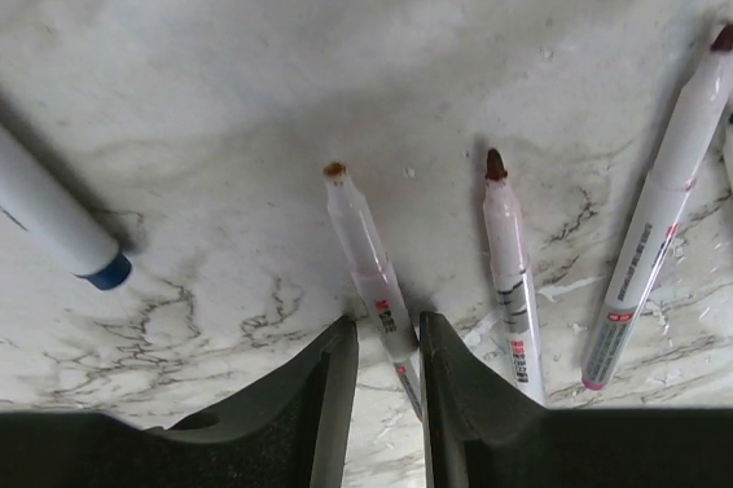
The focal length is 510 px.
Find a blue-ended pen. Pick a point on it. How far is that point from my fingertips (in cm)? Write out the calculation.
Where the fingertips would meet: at (386, 323), depth ≈ 14.9 cm
Blue-ended pen: at (44, 210), depth ≈ 9.2 cm
Ahead = object depth - fingertip depth = 9.2 - 14.9 = -5.7 cm
Right of the fingertips ≈ -6.0 cm
Down from the fingertips ≈ -2.8 cm
Straight-line distance = √(ahead² + right² + down²) = √((-5.7)² + (-6.0)² + (-2.8)²) = 8.7 cm
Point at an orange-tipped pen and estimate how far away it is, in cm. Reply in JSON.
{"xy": [361, 247], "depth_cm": 11.7}
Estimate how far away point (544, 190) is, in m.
0.11
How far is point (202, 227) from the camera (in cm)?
11.2
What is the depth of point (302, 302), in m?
0.14
